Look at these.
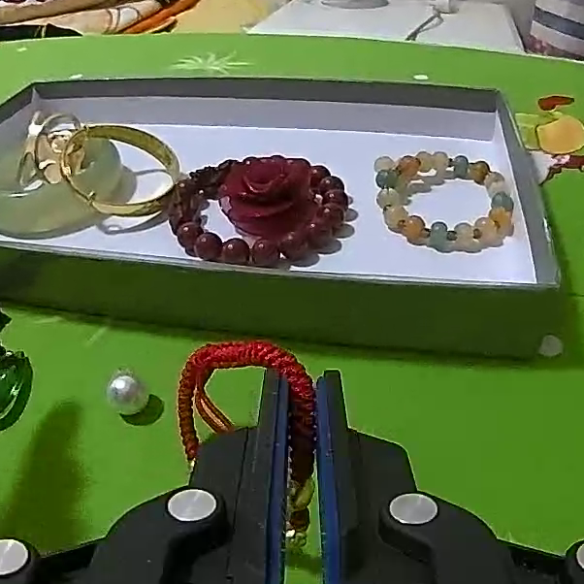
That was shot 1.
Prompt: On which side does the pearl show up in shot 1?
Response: Left

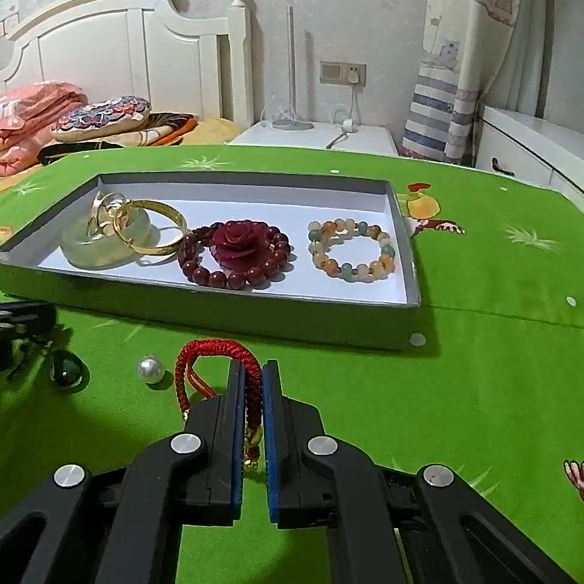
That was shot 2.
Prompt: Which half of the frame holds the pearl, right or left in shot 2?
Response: Left

